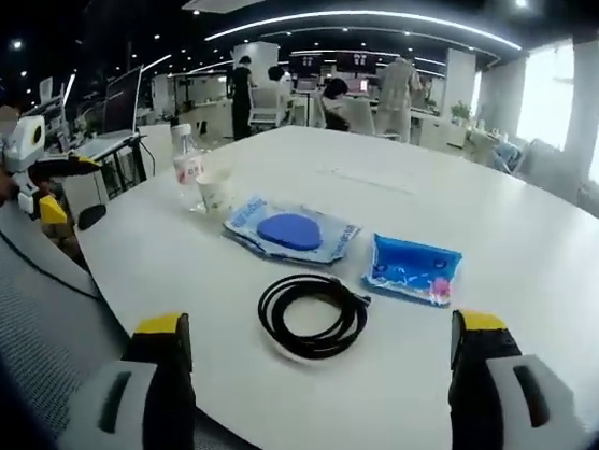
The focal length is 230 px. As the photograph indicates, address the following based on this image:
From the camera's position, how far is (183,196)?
508mm

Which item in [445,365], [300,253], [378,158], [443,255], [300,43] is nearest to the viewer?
[445,365]

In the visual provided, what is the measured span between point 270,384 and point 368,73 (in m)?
3.417

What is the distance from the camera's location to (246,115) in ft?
10.856

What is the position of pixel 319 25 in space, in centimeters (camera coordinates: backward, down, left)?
(-359.8, -444.8, -33.1)

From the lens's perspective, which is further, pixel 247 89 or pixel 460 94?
pixel 460 94

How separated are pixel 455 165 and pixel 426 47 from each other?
5.332 m

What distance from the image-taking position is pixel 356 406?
156 millimetres

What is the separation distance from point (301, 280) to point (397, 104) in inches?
102.92

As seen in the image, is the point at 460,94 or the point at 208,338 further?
the point at 460,94

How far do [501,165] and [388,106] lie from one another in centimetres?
148.2

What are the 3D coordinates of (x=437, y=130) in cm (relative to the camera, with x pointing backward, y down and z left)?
(-246.3, -127.4, -183.4)

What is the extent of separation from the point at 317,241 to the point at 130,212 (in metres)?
0.462

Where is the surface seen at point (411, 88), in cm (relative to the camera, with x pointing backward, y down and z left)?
(-204.9, -158.1, -126.2)

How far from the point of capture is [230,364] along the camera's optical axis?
0.644 ft

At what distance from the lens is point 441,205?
1.530 feet

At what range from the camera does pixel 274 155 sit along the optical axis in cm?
74.1

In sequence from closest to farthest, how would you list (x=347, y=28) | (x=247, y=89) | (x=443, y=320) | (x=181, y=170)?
(x=443, y=320) < (x=181, y=170) < (x=247, y=89) < (x=347, y=28)

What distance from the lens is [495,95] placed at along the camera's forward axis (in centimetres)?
287.9

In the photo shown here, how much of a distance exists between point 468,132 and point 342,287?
11.017 ft

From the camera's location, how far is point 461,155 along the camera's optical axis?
2.634 m

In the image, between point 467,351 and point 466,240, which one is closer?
point 467,351

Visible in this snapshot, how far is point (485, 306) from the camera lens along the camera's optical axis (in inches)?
8.83
